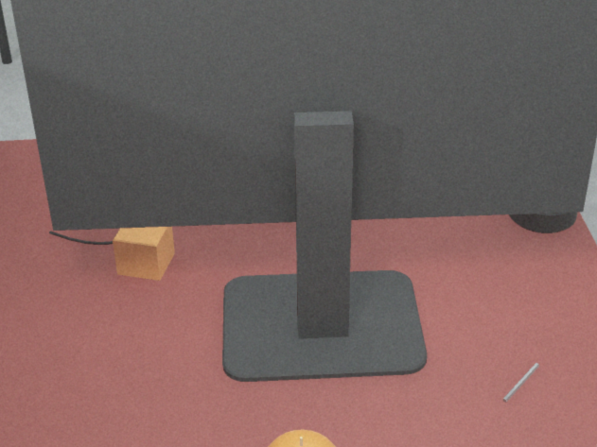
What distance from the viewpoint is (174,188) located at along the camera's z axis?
1055 mm

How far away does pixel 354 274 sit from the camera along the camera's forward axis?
123.5 cm

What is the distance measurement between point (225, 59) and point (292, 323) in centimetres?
33.3

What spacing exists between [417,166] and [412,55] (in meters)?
0.125

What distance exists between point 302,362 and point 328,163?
0.758 ft

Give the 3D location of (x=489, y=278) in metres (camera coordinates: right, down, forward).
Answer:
(0.227, 0.065, 1.243)

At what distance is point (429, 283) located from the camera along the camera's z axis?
1.235 meters

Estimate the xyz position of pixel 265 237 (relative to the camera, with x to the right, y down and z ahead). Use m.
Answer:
(-0.041, 0.018, 1.312)

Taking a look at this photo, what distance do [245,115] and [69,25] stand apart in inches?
7.15

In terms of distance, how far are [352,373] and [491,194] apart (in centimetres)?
23.8

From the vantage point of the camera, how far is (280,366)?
1.113 meters

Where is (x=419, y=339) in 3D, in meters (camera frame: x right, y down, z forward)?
(0.132, 0.127, 1.143)

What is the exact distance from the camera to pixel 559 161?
1056mm

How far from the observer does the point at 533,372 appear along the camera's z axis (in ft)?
3.641

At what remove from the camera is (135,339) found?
1.164m

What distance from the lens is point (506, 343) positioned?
1151 mm

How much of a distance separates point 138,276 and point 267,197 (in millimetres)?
256

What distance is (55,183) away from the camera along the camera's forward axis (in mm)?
1045
